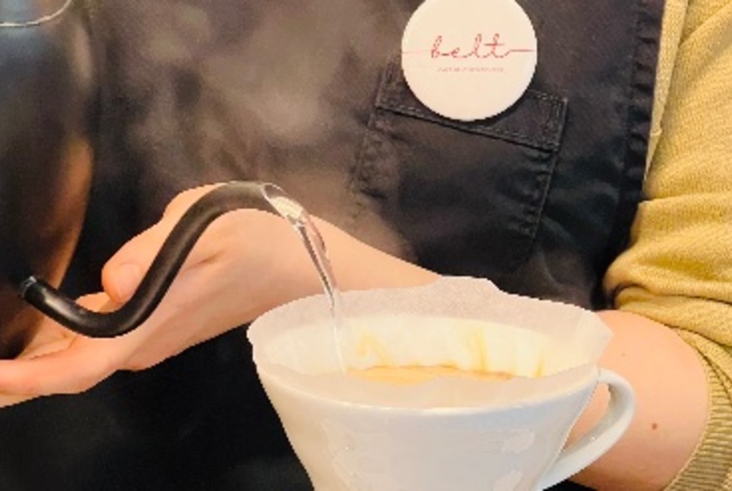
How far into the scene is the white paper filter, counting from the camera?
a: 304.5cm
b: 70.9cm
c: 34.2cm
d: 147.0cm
b
